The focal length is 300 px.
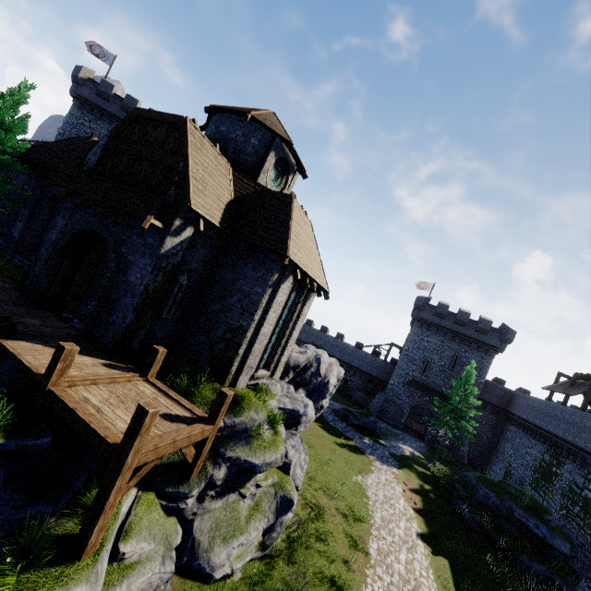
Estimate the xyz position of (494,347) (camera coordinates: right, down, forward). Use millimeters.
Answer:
(24328, 6378, 36125)

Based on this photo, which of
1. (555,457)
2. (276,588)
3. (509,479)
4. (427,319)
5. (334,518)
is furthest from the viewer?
(427,319)

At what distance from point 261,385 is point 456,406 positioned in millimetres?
23887

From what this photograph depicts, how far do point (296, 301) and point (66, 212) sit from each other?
1081cm

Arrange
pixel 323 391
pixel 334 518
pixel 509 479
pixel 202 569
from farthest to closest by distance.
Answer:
pixel 509 479 → pixel 323 391 → pixel 334 518 → pixel 202 569

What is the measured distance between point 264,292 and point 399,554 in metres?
13.4

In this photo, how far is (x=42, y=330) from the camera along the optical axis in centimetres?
986

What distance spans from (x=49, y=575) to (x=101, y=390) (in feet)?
12.4

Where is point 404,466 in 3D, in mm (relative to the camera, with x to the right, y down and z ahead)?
(9148, 14320, 24703)

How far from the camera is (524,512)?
18.7 metres

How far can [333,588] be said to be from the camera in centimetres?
1007

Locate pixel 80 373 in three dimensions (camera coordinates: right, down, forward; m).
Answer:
(-6.00, 2.18, 8.26)

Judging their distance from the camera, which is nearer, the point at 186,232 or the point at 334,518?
the point at 186,232

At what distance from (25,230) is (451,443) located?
45.5 meters

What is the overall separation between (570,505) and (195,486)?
2719cm

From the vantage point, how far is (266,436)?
35.0 ft

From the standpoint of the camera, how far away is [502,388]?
123 ft

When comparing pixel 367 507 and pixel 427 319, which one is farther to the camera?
pixel 427 319

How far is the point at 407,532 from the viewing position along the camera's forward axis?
15445 mm

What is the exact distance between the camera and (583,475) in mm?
20969

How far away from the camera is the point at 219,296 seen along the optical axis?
12.7m

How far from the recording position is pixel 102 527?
6.07m
